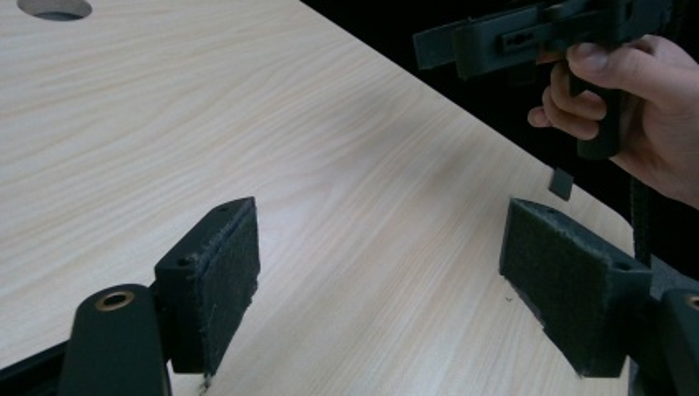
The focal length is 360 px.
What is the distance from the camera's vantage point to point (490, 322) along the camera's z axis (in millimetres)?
234

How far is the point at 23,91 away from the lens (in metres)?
0.234

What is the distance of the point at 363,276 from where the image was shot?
0.737 ft

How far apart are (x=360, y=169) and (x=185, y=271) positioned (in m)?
0.240

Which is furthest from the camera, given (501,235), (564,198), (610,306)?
(564,198)

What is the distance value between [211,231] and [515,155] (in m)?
0.374

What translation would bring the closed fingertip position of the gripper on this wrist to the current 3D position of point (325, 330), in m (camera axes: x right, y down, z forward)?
(-0.023, 0.065, 0.082)

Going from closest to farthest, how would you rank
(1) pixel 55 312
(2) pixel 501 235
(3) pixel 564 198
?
(1) pixel 55 312 → (2) pixel 501 235 → (3) pixel 564 198

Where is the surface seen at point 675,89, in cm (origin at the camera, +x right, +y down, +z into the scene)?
(16.2, -5.4, 17.7)

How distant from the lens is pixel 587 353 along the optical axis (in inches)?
2.80

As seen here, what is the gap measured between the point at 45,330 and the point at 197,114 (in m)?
0.166

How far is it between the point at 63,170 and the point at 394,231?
20.9 cm

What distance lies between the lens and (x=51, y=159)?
210 millimetres

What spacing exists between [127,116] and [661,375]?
0.293 metres

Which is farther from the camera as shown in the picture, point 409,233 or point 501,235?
point 501,235

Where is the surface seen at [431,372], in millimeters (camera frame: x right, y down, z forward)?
(46, 97, 200)

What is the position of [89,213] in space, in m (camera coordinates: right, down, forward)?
(-0.143, 0.008, 0.196)

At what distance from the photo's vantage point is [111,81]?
0.866 feet

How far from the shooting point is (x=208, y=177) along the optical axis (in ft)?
0.774

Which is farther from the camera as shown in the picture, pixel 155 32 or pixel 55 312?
pixel 155 32

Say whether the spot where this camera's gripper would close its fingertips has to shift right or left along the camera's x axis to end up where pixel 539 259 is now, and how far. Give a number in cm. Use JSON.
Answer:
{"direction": "right", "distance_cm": 3.5}

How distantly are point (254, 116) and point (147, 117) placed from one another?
7.6cm

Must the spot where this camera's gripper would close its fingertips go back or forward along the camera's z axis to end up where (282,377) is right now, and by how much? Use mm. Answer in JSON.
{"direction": "forward", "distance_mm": 61}

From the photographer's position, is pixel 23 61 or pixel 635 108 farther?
pixel 23 61

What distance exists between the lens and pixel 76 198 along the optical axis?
199mm

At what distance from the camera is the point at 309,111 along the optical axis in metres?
0.314

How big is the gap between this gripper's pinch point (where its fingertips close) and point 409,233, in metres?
0.152
